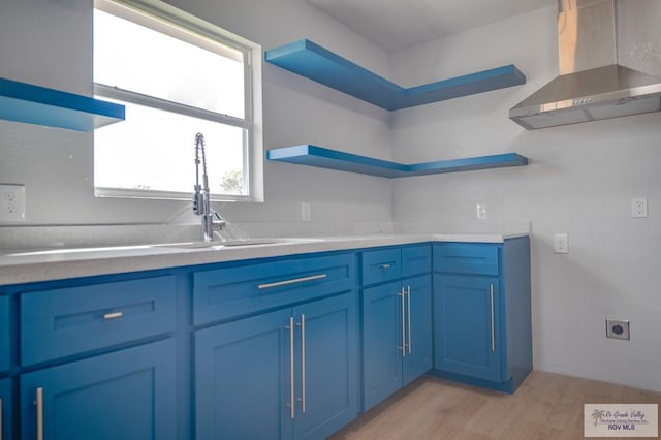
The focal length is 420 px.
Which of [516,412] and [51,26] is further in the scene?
[516,412]

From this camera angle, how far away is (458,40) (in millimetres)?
3141

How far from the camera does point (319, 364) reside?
1744 mm

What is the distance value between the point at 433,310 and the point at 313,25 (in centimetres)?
198

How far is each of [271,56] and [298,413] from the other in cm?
180

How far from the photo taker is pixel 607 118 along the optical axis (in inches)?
99.7

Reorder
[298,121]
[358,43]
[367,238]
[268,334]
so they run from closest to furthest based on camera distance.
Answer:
[268,334], [367,238], [298,121], [358,43]

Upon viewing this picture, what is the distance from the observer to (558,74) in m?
2.70

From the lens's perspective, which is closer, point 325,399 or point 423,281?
point 325,399

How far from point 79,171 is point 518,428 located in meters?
2.26

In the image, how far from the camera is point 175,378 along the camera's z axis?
4.02 ft

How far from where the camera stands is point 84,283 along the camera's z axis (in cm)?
104

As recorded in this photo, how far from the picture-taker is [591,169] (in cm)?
263

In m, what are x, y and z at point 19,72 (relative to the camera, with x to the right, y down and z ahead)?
(-1.08, -0.51, 1.46)

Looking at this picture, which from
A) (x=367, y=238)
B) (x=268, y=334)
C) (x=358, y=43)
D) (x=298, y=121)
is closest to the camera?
(x=268, y=334)

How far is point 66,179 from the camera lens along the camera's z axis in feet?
5.15

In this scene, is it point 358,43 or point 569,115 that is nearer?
point 569,115

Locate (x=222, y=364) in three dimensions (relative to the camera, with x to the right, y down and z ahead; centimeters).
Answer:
(-35, 47, 136)

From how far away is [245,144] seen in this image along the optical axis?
7.83 ft

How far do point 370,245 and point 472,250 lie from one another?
0.75 m

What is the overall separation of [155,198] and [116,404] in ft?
3.29

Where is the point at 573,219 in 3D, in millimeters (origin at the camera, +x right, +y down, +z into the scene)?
(1555, -3, 2691)

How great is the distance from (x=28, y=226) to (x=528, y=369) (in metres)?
2.82
